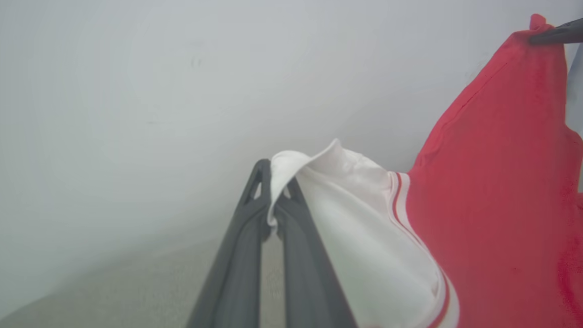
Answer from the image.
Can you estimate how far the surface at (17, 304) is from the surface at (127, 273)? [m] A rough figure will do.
0.15 m
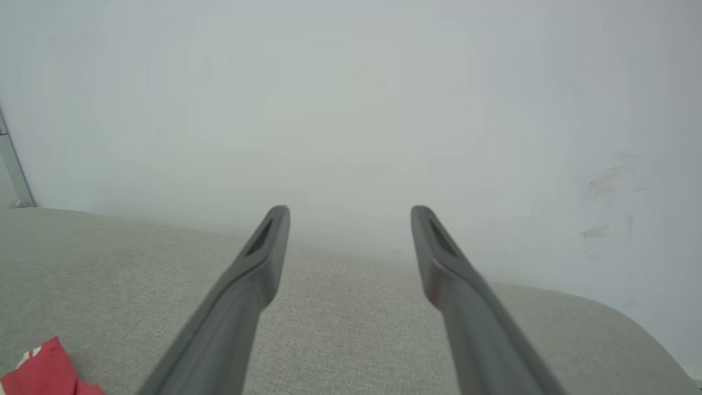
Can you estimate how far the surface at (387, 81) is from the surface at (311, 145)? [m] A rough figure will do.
0.19 m
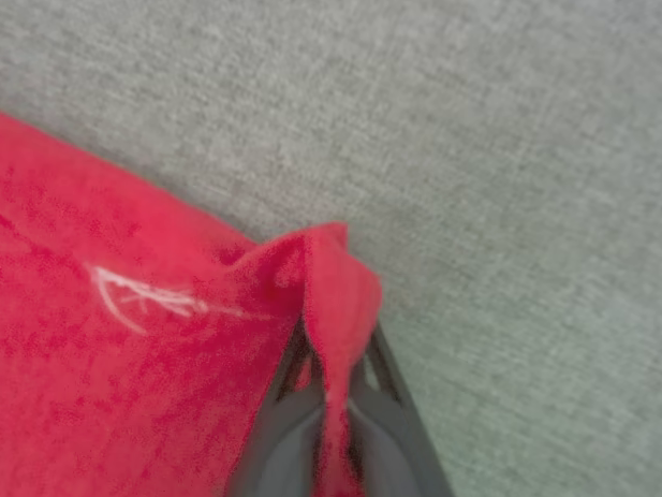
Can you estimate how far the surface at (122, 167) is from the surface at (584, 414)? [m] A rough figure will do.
0.10 m
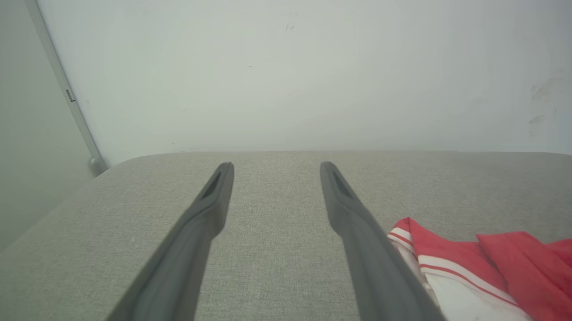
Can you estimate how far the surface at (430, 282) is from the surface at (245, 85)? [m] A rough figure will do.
0.58 m
